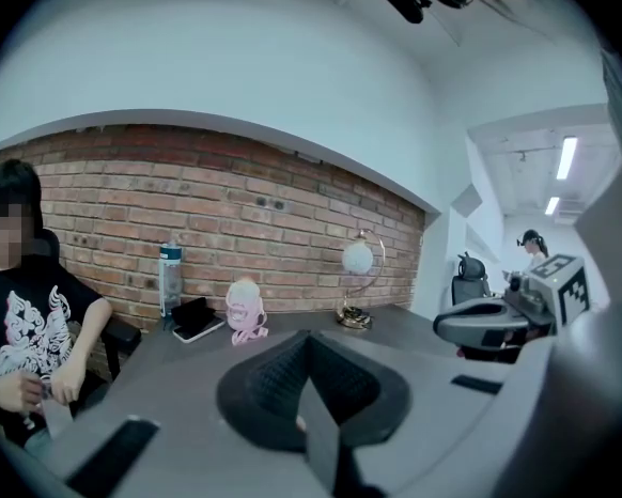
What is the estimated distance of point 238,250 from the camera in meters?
0.568

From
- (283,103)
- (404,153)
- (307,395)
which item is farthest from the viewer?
(404,153)

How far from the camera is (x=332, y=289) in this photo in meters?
0.757

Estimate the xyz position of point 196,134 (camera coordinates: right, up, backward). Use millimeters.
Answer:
(-429, 434, -454)

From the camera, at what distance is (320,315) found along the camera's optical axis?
67.9 cm

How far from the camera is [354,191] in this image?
76.8 centimetres

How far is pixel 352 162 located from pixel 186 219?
671 mm

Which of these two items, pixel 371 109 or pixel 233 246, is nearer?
pixel 233 246

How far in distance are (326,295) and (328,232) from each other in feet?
0.974

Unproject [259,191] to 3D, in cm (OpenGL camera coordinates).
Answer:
(-19.7, 21.9, -58.2)

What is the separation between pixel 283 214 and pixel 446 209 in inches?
42.78

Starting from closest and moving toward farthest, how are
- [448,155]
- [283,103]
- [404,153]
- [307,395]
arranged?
[307,395] < [283,103] < [404,153] < [448,155]

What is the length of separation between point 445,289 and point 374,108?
3.931 feet

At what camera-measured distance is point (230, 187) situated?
0.536 meters

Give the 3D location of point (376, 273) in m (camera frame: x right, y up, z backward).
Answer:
(0.374, -0.136, -0.874)

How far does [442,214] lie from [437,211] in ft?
0.175

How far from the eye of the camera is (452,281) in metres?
0.805

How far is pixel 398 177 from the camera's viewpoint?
708 mm

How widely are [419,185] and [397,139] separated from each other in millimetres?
288

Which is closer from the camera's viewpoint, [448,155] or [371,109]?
[371,109]

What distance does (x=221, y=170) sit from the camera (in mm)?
516

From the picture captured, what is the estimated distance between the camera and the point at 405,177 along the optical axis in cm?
73.3

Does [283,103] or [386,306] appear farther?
[386,306]
